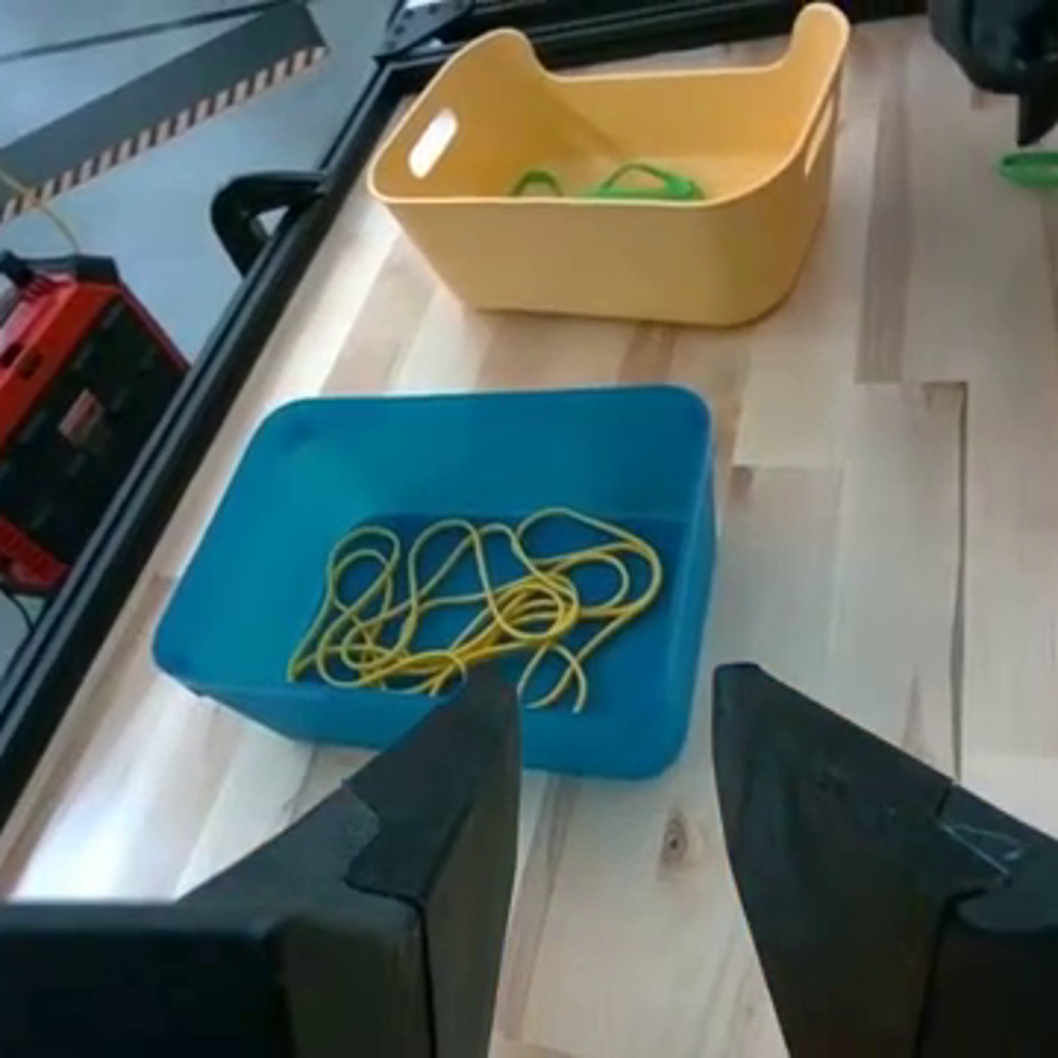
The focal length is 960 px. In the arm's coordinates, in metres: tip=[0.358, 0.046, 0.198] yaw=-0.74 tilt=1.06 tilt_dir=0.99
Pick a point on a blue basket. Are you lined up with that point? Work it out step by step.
Blue basket: pixel (439, 559)
Going straight down, the gripper lands: below the image
Gap right in the image ≈ -0.109 m
Gap up in the image ≈ 0.193 m
Image right, in the arm's axes = (cos(yaw), sin(yaw)) = (cos(-0.74), sin(-0.74)) = (0.738, -0.674)
Image up, in the arm's axes = (-sin(yaw), cos(yaw)) = (0.674, 0.738)
Move = gap right · image right + gap up · image up = -0.109 · (0.738, -0.674) + 0.193 · (0.674, 0.738) = (0.050, 0.216) m
New position = tip + move = (0.358, 0.046) + (0.050, 0.216) = (0.408, 0.262) m
Distance to move = √(0.050² + 0.216²) = 0.222 m
Lined up (within 0.02 m)? 0.222 ≥ 0.02, so no
